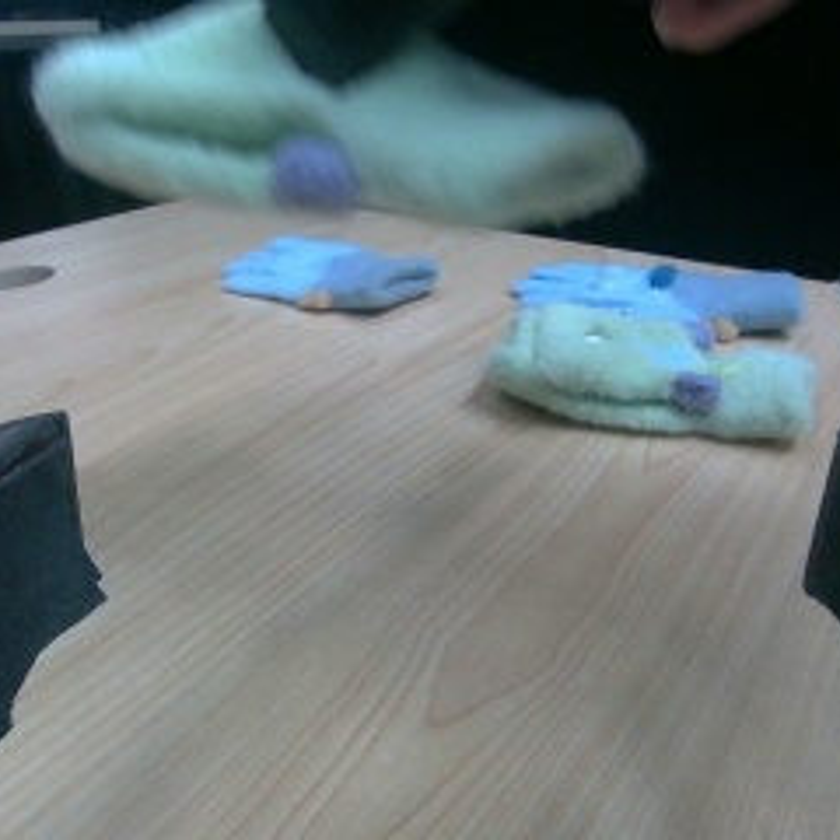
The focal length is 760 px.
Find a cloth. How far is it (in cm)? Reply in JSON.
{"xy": [176, 99], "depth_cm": 14.4}
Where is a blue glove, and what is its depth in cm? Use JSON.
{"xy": [306, 271], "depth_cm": 42.2}
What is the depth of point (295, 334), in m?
0.365
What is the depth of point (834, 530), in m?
0.088
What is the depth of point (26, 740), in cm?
16.2
